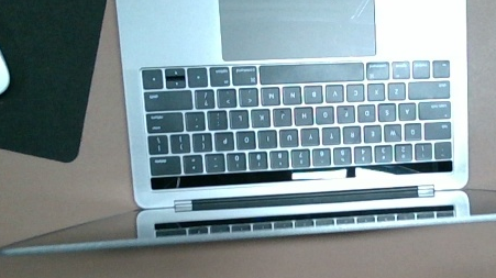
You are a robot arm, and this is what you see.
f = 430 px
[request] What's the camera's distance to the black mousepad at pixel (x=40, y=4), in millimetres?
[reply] roughly 348 mm
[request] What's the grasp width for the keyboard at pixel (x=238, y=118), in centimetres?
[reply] roughly 9.1 cm
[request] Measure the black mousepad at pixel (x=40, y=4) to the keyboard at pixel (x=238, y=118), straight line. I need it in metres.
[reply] roughly 0.186 m
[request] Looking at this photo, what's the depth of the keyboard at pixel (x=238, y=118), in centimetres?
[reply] roughly 36.8 cm
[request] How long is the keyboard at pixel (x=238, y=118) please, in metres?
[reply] roughly 0.268 m
